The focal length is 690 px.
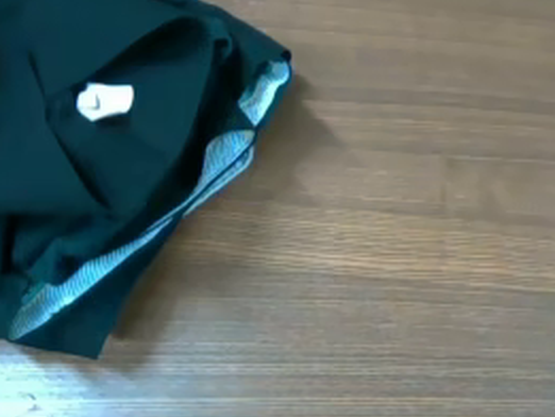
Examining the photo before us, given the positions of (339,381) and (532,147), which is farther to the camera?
(532,147)

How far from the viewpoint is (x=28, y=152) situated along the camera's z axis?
38.9cm

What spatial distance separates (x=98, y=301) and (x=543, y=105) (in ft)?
1.203

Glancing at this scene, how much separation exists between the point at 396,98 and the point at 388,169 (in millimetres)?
64

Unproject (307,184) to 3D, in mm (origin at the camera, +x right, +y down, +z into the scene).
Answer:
(24, -18, 515)

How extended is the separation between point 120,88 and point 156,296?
14.4 centimetres

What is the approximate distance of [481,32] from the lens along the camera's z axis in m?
0.568

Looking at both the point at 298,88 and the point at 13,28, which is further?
the point at 298,88

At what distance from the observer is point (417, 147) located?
0.526 meters

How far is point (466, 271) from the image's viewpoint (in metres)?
0.486

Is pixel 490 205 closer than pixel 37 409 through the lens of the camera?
No

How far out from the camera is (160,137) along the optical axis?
405 millimetres

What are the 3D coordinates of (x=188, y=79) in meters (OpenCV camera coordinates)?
(-0.049, -0.075, 0.417)

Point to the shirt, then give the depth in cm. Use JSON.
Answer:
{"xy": [1, 128], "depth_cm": 39.5}

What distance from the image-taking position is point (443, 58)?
55.8 centimetres

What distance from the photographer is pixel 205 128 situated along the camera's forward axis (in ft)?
1.419

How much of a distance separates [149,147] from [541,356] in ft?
0.964

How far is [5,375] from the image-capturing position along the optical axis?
1.525 feet
